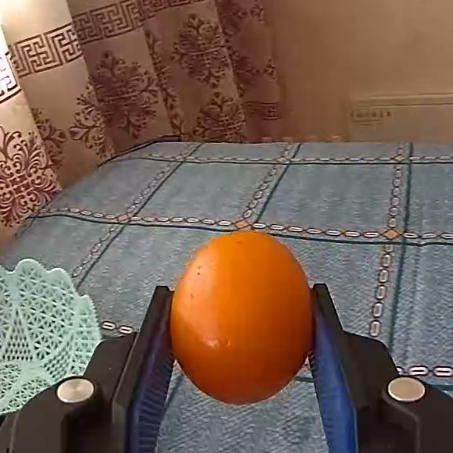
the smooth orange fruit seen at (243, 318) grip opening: 3 centimeters
